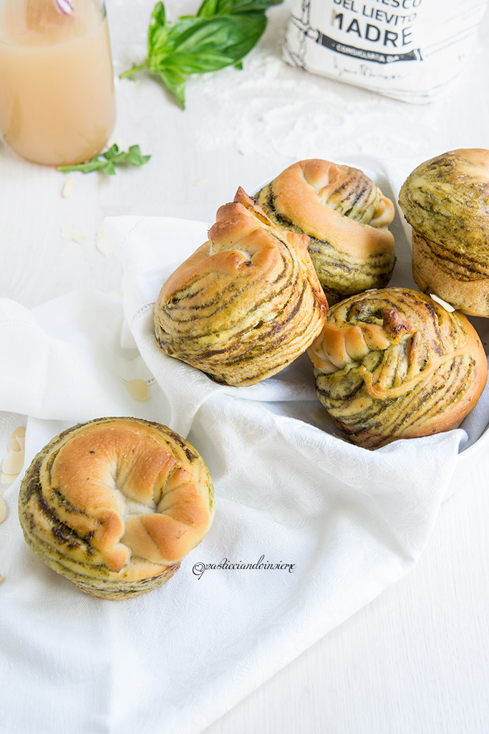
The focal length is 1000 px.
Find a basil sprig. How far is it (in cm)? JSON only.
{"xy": [109, 160], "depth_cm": 57.7}
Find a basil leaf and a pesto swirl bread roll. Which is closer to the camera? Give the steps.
Basil leaf: pixel (210, 43), depth ≈ 60.7 cm
Pesto swirl bread roll: pixel (242, 299), depth ≈ 38.9 cm
Depths: 38.9 < 60.7
Closer to the camera: pesto swirl bread roll
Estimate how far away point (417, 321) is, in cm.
40.8
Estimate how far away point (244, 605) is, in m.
0.410
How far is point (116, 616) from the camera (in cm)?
40.6
